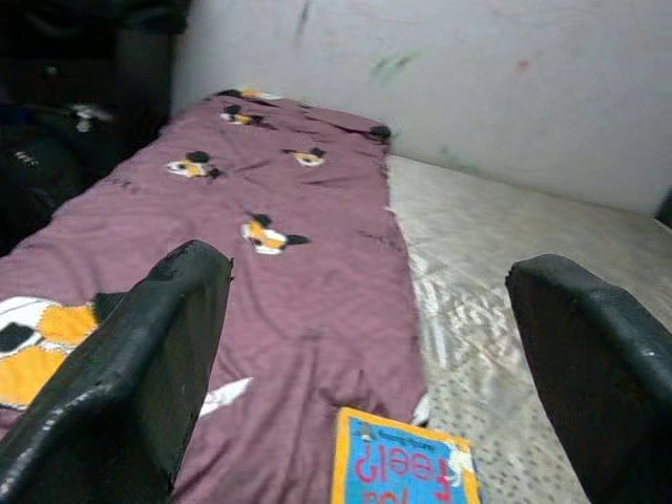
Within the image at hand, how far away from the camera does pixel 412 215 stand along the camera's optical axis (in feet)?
3.479

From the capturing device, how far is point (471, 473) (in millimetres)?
453

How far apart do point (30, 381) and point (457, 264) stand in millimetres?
733

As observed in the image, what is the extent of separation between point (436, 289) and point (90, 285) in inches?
21.74

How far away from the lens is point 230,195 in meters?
0.869

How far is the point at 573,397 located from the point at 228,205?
80.1 centimetres

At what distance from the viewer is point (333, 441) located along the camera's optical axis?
427 mm

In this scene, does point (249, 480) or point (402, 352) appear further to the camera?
point (402, 352)

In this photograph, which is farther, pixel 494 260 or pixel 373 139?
pixel 373 139

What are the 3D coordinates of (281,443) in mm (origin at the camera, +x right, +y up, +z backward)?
(-48, -176, -386)

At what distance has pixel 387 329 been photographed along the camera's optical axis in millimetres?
609

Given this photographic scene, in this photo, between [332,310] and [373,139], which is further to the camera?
[373,139]

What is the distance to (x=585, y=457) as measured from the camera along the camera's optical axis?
75 mm

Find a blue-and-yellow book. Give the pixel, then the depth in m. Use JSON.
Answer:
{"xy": [404, 462], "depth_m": 0.438}

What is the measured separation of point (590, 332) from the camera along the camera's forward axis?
0.070 meters

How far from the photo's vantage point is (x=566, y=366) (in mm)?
79

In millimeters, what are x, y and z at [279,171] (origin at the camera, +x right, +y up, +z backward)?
(-132, 179, -1024)

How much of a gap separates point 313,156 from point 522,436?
827 mm
